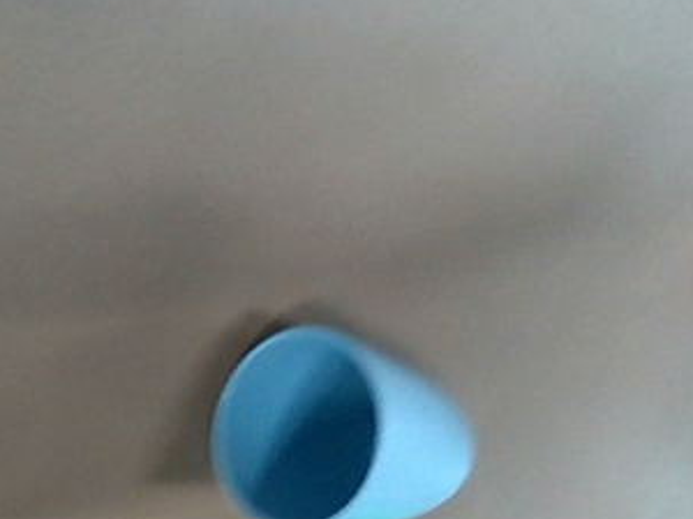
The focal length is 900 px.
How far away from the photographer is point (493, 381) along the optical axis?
1.626ft

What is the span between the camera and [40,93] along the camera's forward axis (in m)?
0.255

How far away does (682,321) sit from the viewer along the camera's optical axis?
62.8cm

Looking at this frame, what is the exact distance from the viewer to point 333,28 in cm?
32.0

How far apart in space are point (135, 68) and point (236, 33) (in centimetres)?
3.8

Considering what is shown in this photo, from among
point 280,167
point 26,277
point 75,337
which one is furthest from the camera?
point 280,167

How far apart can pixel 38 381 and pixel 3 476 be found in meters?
0.039

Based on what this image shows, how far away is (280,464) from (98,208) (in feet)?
0.484

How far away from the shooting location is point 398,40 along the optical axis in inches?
13.57

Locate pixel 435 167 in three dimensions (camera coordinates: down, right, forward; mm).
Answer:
(-37, 36, 388)

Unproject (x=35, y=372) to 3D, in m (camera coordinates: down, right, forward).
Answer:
(0.038, -0.105, 0.290)

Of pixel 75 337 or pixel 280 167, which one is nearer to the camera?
pixel 75 337

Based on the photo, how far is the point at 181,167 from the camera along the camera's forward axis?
0.299 metres

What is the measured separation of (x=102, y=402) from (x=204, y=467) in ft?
0.225

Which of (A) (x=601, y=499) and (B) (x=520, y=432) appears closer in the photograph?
(B) (x=520, y=432)

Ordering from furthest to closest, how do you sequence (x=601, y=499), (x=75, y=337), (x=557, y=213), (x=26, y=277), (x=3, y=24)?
(x=601, y=499)
(x=557, y=213)
(x=75, y=337)
(x=26, y=277)
(x=3, y=24)

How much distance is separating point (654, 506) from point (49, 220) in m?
0.635

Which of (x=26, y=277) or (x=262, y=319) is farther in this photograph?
(x=262, y=319)

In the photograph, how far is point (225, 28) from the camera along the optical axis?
29.1cm

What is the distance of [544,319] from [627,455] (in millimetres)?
220

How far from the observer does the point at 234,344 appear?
0.349 metres

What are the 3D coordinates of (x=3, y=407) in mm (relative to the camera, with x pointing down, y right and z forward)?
(49, -115, 286)

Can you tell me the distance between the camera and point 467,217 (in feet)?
1.371
